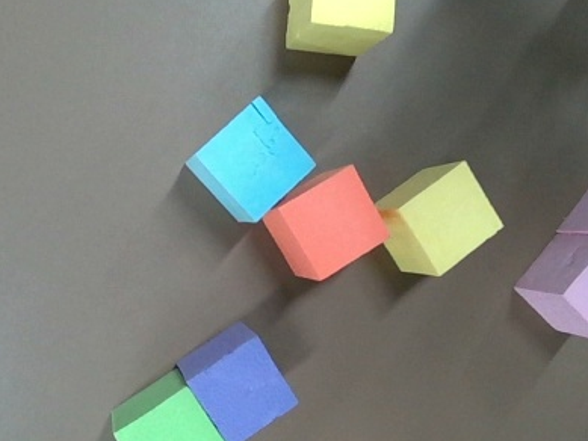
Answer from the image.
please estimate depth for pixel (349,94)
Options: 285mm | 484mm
484mm
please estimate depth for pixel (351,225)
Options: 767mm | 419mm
419mm
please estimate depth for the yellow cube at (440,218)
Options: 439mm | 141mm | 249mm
439mm
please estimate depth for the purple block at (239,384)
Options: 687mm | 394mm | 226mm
394mm
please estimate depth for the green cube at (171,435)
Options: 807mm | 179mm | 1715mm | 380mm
380mm
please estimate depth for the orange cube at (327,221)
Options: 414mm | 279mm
414mm
